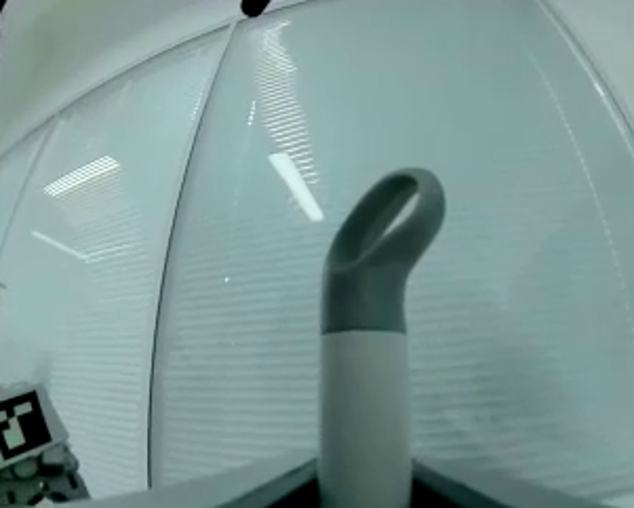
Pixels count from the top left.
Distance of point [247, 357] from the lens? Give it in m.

around 0.610m

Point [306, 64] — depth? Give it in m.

around 0.934m

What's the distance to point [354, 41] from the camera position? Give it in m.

around 0.923m

